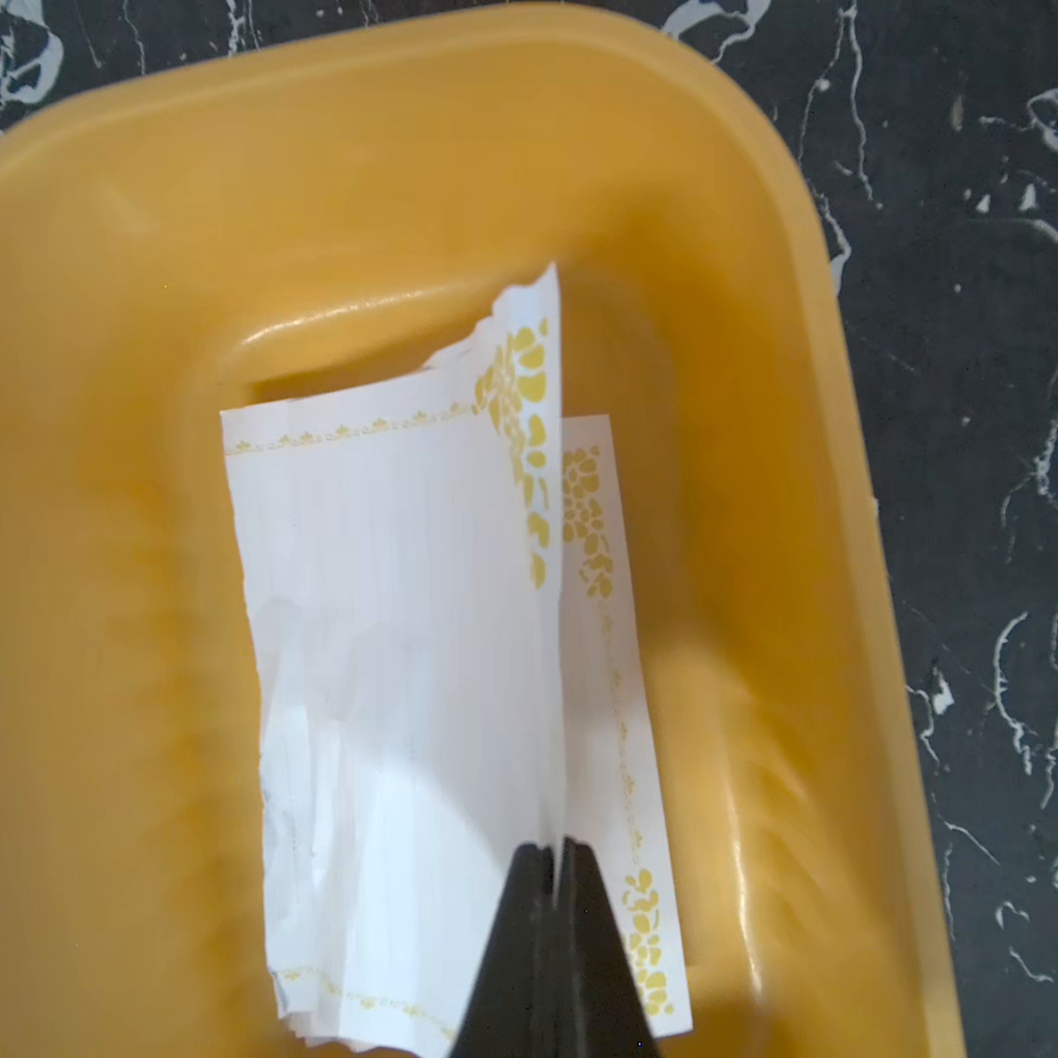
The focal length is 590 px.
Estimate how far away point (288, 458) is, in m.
0.149
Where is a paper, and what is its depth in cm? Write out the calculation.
Pixel: (418, 482)
Edges: (263, 699), (636, 647)
Apparent size = √((636 − 263)² + (699 − 647)²) = 377 px
Actual size ≈ 9.4 cm
Depth = focal length × actual size ÷ apparent size = 590 × 9.4 ÷ 377 = 14.7 cm
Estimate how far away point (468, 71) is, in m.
0.101
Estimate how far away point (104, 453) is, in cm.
13.3
